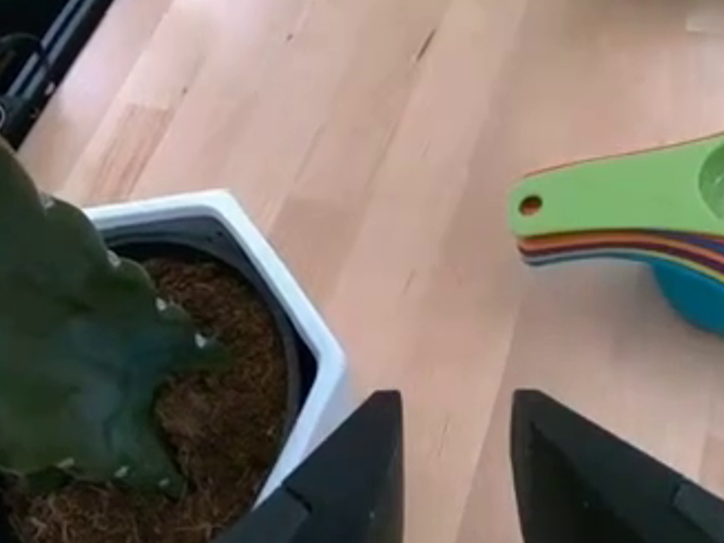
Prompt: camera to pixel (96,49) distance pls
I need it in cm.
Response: Its depth is about 48.9 cm.

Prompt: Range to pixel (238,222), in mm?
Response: 232 mm or so.

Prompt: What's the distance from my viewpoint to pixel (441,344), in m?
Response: Its depth is about 0.344 m.

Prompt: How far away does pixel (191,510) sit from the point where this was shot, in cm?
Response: Somewhere near 20.3 cm.

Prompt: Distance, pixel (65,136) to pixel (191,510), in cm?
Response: roughly 32.5 cm

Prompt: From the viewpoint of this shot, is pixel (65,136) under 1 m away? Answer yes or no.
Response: yes

